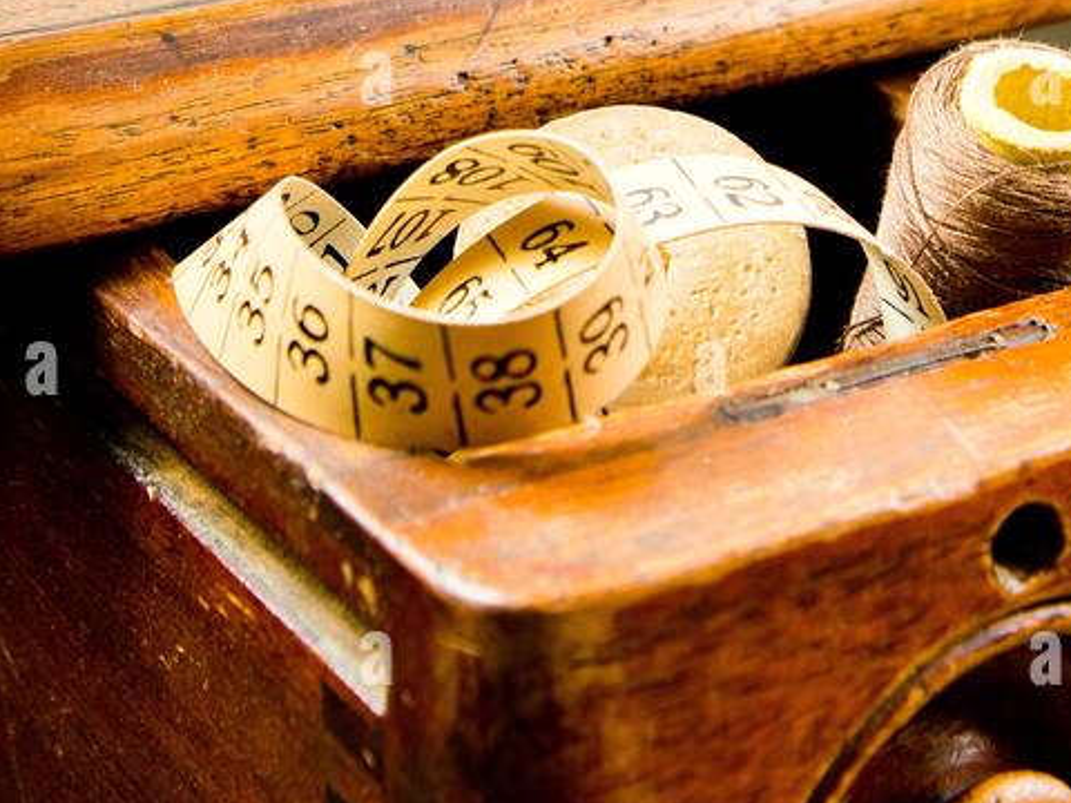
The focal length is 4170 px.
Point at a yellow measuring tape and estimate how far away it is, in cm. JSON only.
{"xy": [489, 286], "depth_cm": 57.8}
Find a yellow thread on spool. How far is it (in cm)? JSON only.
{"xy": [1018, 175], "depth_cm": 58.8}
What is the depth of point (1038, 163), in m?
0.588
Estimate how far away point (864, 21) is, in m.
0.668
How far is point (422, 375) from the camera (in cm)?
53.8
